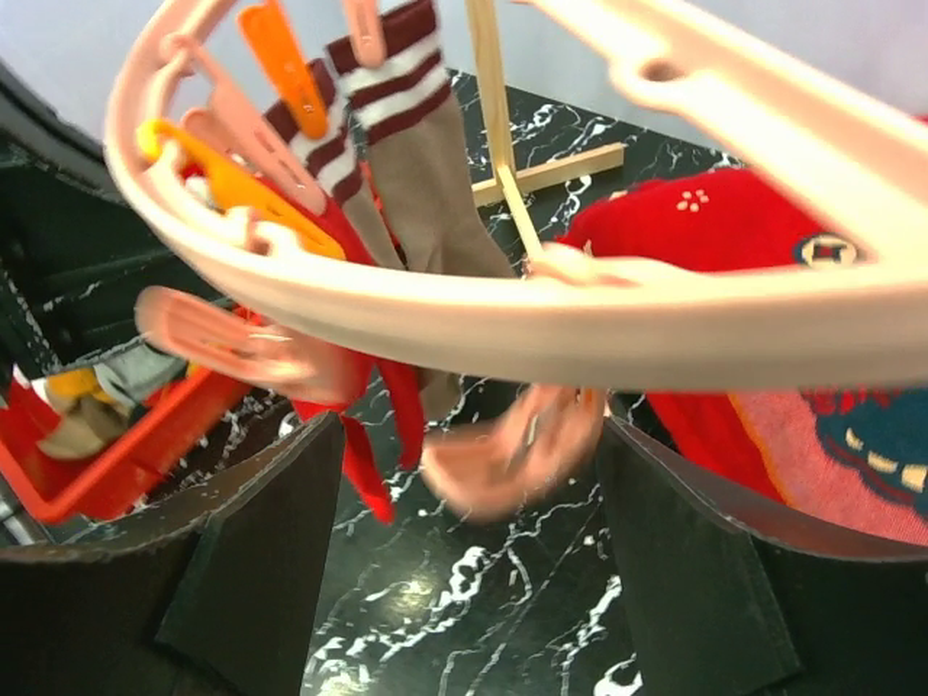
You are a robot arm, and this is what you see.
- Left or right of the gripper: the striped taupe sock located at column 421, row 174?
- left
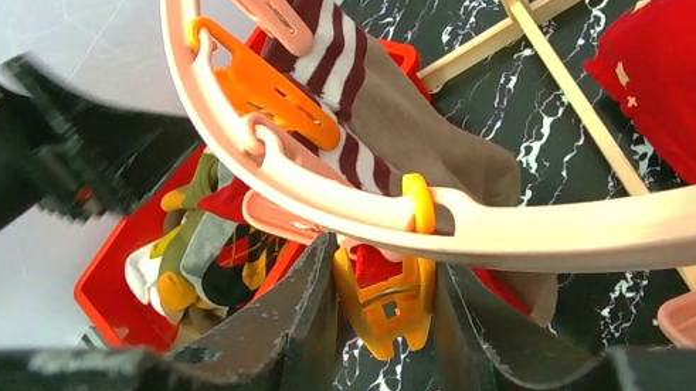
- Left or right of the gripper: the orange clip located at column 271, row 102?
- left
